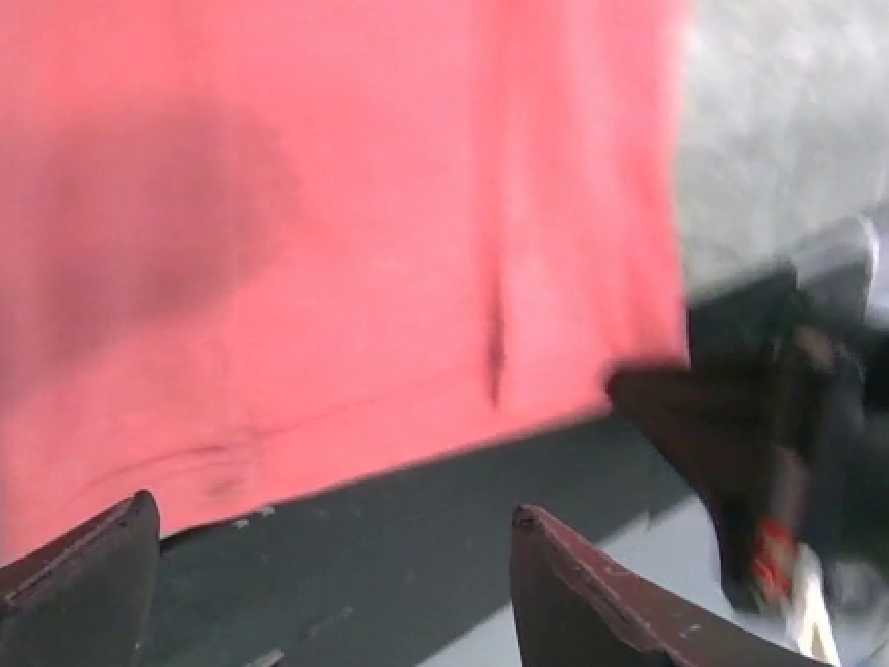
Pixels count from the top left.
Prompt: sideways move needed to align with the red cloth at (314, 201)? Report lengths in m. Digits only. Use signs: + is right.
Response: -0.012

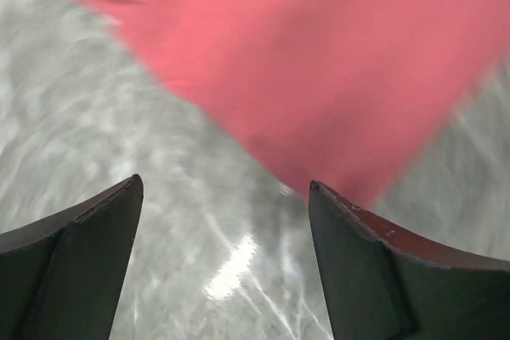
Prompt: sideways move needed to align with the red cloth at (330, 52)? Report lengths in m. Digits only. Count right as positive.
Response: 0.072

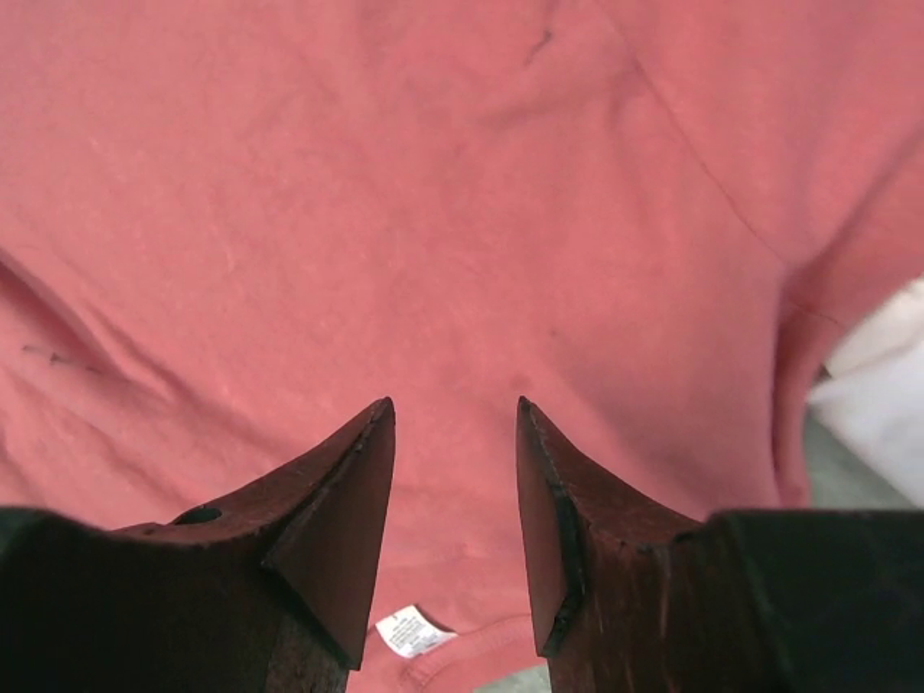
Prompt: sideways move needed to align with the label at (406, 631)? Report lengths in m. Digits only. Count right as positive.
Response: -0.027

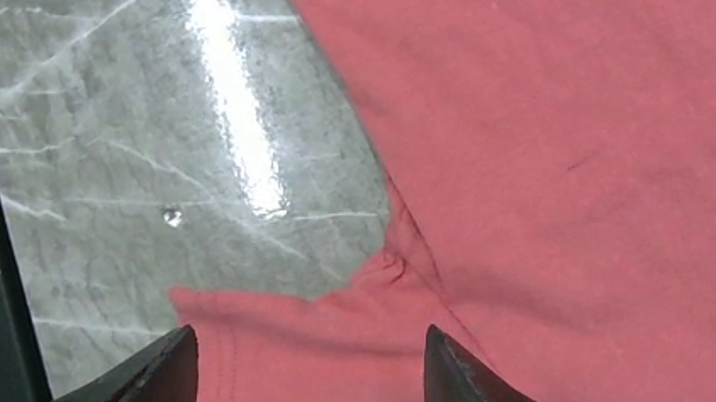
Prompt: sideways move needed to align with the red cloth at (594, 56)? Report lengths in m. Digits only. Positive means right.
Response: 0.095

